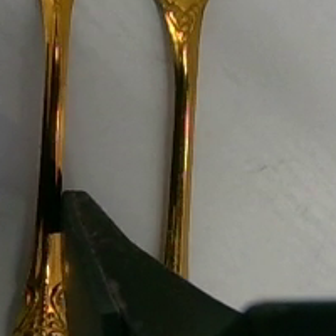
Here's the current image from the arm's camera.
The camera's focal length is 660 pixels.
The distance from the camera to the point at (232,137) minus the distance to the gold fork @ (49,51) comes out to 2.3 centimeters.
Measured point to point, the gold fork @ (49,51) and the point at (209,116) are 4.1 centimeters apart.
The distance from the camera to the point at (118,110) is 14.9 centimeters.
